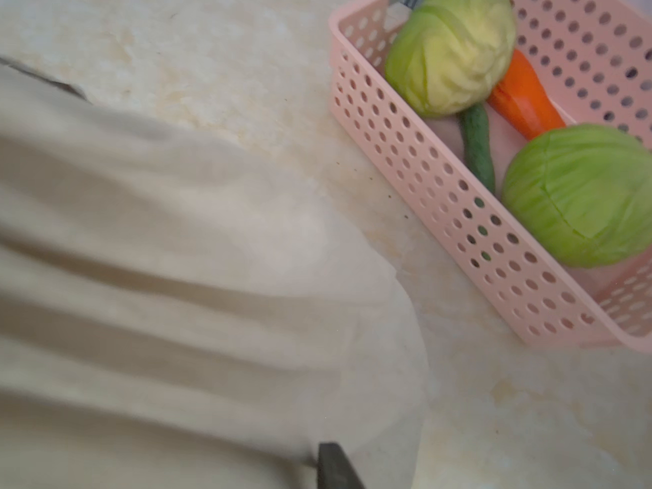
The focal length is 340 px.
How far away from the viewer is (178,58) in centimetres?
33.6

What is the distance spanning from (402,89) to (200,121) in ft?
0.602

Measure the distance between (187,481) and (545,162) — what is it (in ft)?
0.916

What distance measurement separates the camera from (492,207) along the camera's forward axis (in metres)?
0.229

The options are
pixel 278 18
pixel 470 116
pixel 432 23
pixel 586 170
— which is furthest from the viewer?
pixel 278 18

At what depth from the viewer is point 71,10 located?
1.113 ft

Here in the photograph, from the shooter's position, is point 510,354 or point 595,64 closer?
point 510,354

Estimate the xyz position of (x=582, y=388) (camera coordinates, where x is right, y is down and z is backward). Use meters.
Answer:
(0.185, 0.099, -0.278)

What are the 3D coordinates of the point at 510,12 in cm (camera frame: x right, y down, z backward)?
(12.8, -15.4, -27.3)

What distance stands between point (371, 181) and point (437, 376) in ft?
0.517

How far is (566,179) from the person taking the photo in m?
0.245

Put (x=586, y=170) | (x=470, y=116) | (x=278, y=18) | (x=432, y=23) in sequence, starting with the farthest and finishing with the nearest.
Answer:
(x=278, y=18) > (x=470, y=116) > (x=432, y=23) > (x=586, y=170)

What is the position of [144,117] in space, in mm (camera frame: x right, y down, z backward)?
(-176, -113, -302)

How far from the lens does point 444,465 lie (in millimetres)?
244

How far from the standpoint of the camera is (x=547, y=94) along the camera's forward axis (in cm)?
36.1

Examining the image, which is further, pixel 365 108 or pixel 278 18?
pixel 278 18

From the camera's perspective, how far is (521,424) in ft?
0.858

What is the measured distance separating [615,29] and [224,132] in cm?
32.2

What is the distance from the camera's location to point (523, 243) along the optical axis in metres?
0.223

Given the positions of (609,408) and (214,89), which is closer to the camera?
(609,408)

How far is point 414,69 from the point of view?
0.282m

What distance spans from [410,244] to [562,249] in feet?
0.316
